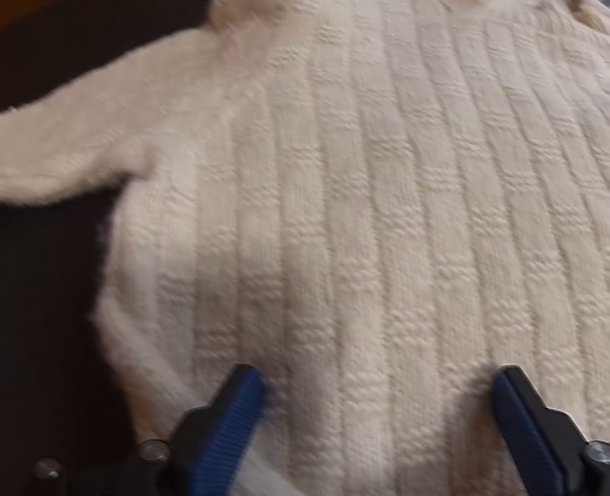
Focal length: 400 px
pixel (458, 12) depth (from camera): 0.209 meters.
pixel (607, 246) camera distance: 0.121 meters.
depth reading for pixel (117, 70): 0.228 meters.
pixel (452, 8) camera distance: 0.212 meters.
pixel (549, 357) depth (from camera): 0.107 meters.
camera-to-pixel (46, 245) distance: 0.185 meters.
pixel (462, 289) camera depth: 0.125 meters.
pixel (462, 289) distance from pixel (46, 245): 0.204 meters.
